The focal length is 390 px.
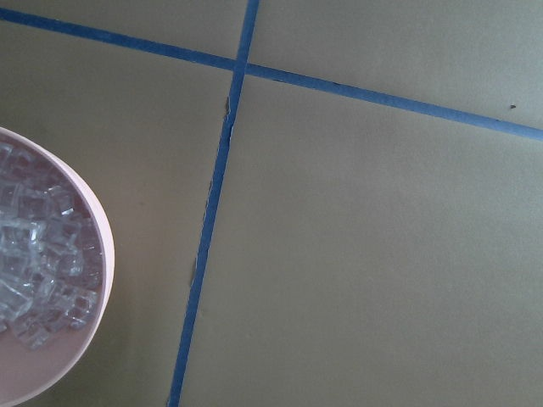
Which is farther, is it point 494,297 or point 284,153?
point 494,297

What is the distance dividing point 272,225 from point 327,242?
5.4cm

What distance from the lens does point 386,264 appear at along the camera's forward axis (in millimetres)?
378

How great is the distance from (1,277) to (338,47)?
338 mm

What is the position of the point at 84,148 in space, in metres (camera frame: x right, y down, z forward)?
(-0.169, -0.048, 0.352)

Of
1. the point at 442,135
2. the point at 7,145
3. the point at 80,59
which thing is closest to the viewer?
the point at 7,145

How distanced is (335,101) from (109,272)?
9.53 inches

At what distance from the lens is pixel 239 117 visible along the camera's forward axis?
0.36 metres

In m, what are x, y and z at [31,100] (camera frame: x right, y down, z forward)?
(-0.213, -0.090, 0.346)

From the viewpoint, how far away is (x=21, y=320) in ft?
1.05

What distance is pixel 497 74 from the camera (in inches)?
14.64

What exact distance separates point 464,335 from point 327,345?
0.14 metres

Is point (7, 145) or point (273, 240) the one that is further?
point (273, 240)

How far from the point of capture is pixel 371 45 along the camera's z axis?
0.36 meters

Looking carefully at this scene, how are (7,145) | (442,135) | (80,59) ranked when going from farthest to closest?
(442,135) > (80,59) > (7,145)

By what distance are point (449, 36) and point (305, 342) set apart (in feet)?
1.05

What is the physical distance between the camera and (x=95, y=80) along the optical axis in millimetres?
349

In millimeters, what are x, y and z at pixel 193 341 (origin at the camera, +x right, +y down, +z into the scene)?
(-74, 132, 371)

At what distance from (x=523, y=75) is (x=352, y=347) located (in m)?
0.31

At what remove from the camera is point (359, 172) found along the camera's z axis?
0.37 metres

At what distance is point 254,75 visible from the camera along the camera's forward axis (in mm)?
357

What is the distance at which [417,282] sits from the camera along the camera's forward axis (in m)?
0.38

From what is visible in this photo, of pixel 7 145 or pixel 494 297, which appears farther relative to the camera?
pixel 494 297
